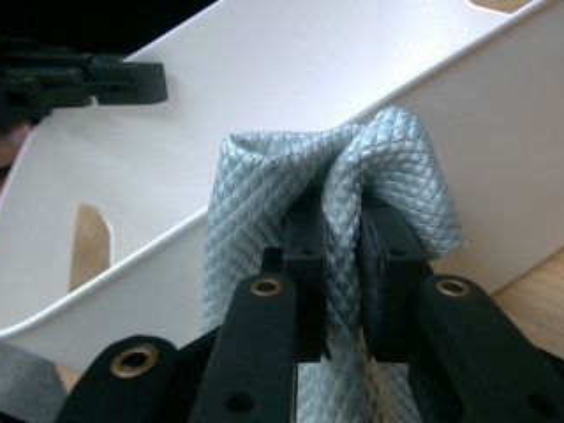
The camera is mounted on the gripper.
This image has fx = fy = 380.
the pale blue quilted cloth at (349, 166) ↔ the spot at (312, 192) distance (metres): 0.017
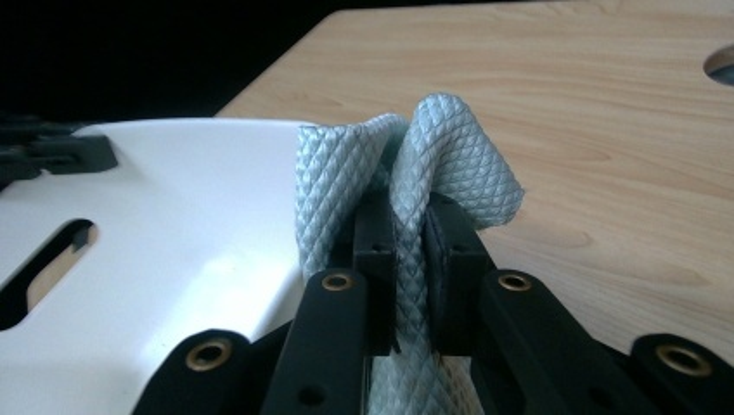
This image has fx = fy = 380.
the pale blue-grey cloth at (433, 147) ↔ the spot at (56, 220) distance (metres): 0.279
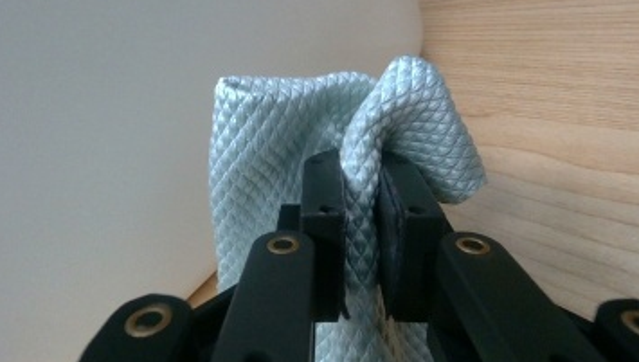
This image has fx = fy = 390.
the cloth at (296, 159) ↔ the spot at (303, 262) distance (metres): 0.037
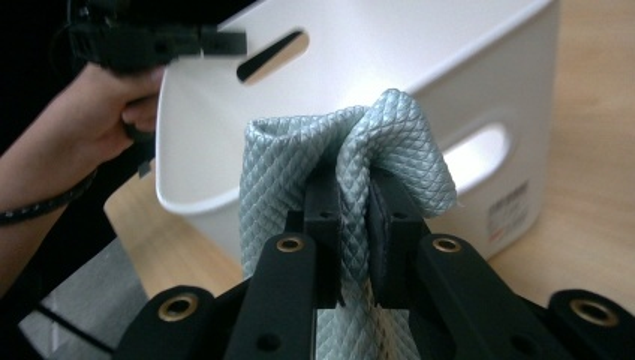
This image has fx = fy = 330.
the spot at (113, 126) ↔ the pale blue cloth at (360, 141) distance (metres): 0.306
